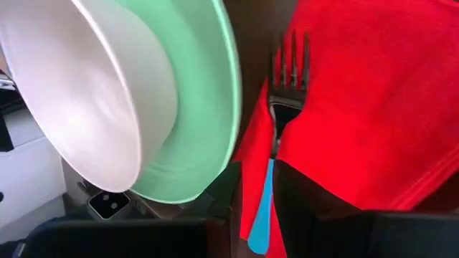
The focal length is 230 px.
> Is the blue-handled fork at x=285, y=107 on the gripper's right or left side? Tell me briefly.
I'm going with right.
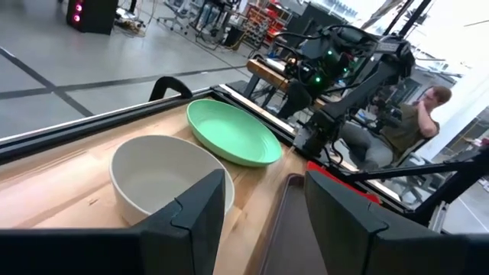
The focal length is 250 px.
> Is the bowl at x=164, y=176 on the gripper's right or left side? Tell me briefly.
I'm going with left.
